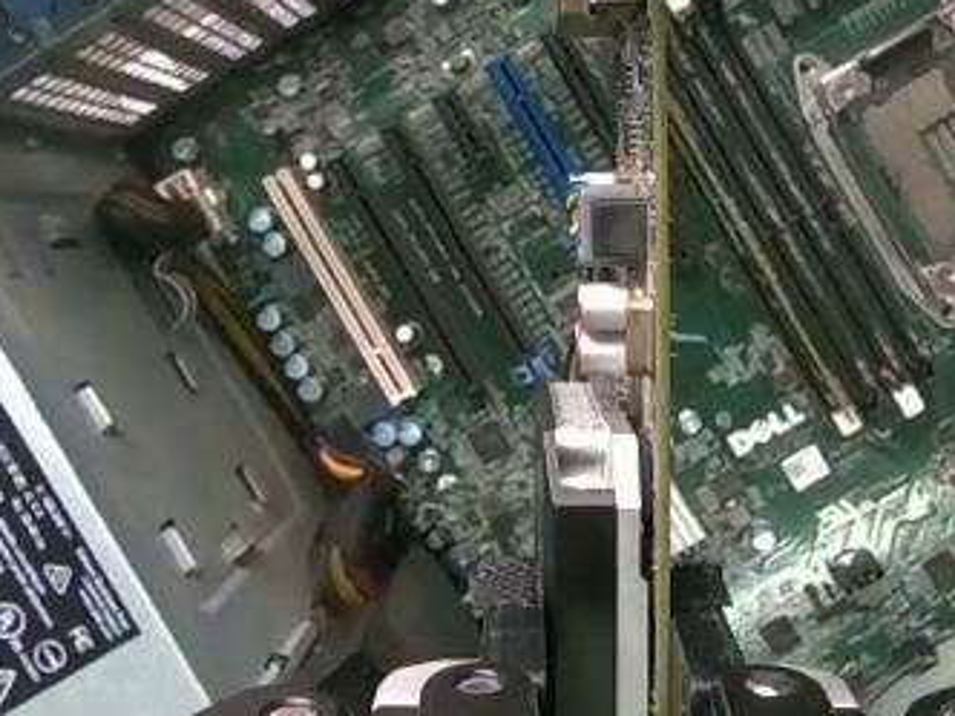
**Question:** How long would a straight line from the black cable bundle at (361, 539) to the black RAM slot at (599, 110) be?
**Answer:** Approximately 0.154 m.

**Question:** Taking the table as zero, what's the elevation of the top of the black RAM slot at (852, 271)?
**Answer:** Approximately 0.021 m.

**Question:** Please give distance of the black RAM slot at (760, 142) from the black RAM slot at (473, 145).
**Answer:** Approximately 0.095 m.

